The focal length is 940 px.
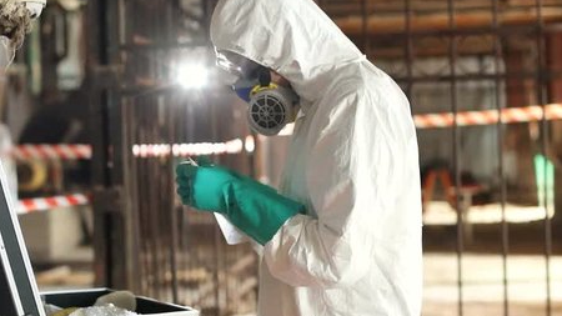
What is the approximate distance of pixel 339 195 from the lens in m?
1.91

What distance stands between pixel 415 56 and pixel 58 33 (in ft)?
16.5

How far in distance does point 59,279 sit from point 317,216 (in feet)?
17.6

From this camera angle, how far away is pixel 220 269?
6.47 metres

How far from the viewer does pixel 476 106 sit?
38.1ft

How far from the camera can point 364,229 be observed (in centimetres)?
191

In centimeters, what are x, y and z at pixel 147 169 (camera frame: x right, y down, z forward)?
(-67, 6, 469)

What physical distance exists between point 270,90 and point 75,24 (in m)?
5.87

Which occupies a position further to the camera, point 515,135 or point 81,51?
point 515,135

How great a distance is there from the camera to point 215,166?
7.15 feet

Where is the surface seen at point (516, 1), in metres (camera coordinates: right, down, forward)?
(2.13, -1.41, 8.54)

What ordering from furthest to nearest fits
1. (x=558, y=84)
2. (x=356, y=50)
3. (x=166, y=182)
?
(x=558, y=84) > (x=166, y=182) > (x=356, y=50)

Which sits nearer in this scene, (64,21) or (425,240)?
(64,21)

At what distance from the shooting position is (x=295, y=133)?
220 cm

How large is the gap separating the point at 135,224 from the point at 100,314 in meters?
2.08

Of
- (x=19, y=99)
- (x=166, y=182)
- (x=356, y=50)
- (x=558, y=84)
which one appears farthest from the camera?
(x=558, y=84)

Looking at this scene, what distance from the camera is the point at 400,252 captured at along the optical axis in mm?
2079

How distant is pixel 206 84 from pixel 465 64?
7535mm

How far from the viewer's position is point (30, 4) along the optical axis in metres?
1.97

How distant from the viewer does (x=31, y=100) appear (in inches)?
288

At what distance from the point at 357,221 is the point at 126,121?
7.78 feet

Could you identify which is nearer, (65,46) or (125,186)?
(125,186)

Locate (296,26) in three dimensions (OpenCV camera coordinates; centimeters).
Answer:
(3, -29, 208)
